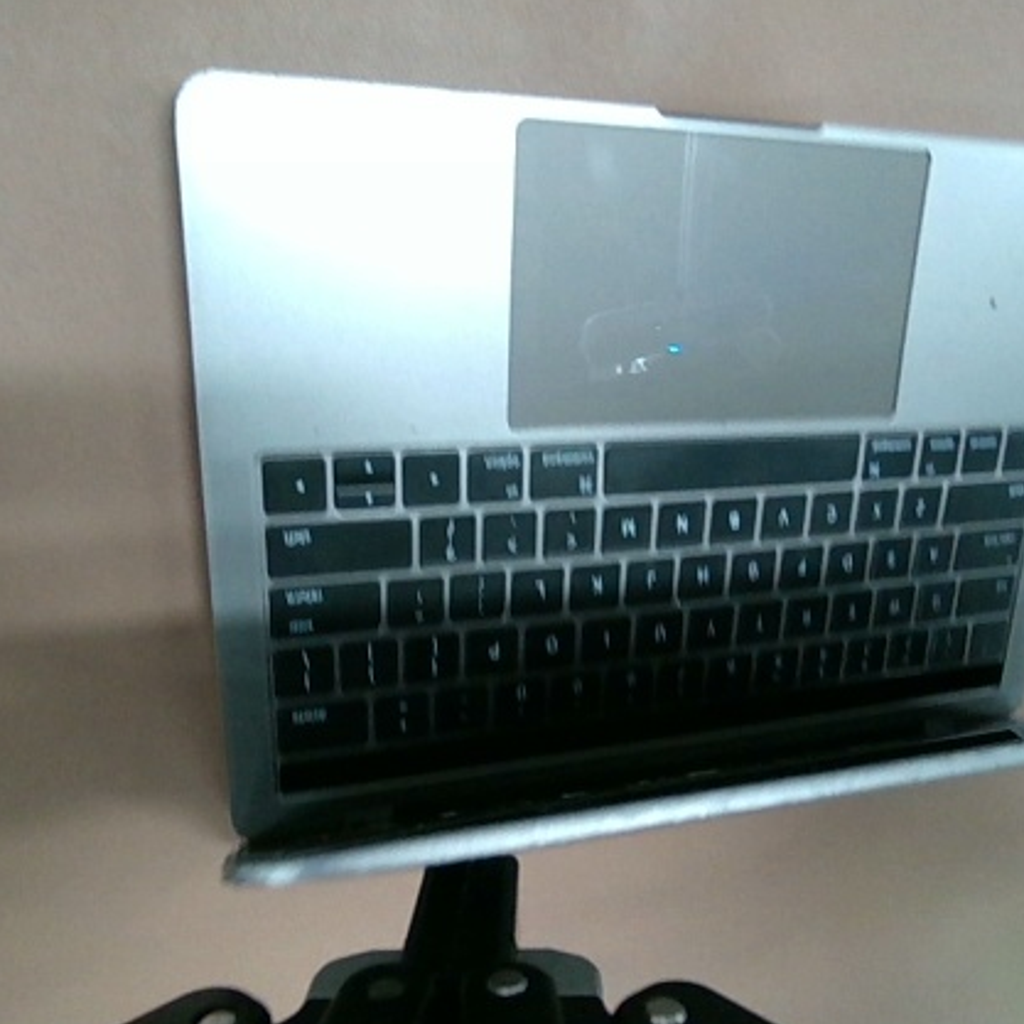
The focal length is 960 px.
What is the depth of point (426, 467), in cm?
26.7
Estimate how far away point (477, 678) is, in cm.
29.3
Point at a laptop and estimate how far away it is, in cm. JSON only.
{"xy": [637, 435], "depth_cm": 28.7}
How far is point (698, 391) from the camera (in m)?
0.290
